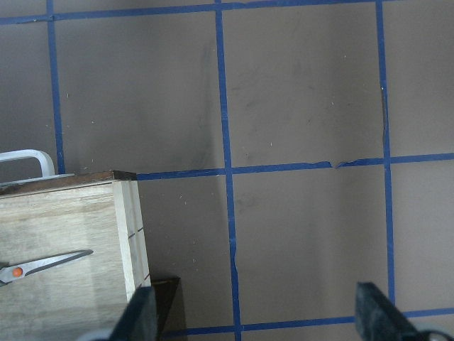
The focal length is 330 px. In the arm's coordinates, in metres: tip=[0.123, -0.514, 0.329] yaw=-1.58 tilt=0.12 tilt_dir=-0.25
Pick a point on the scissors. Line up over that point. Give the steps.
Scissors: pixel (10, 273)
Where the gripper would land: (232, 214)
Error right in the image ≈ -0.249 m
Error up in the image ≈ -0.045 m
Image right, in the arm's axes = (cos(yaw), sin(yaw)) = (cos(-1.58), sin(-1.58)) = (-0.009, -1.000)
Image up, in the arm's axes = (-sin(yaw), cos(yaw)) = (1.000, -0.009)
Move = error right · image right + error up · image up = -0.249 · (-0.009, -1.000) + (-0.045) · (1.000, -0.009) = (-0.043, 0.249) m
Goal = tip + move = (0.123, -0.514) + (-0.043, 0.249) = (0.080, -0.265) m
Length of the move = √((-0.043)² + 0.249²) = 0.253 m
Lined up before the move (within 0.02 m)? 0.253 ≥ 0.02, so no
